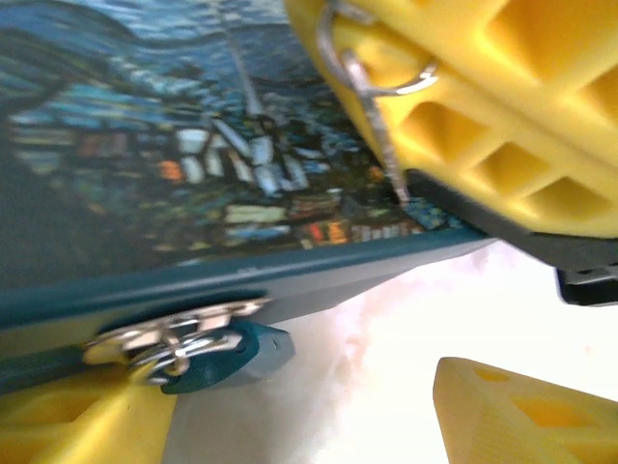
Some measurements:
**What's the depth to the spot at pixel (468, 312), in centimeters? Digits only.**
18.6

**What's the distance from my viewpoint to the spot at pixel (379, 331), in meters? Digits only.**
0.151

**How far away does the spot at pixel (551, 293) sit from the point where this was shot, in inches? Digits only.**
9.4

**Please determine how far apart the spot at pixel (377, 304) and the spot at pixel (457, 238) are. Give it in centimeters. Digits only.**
9.1

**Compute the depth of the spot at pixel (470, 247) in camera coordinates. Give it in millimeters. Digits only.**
77

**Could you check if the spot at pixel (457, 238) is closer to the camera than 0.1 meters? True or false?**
true

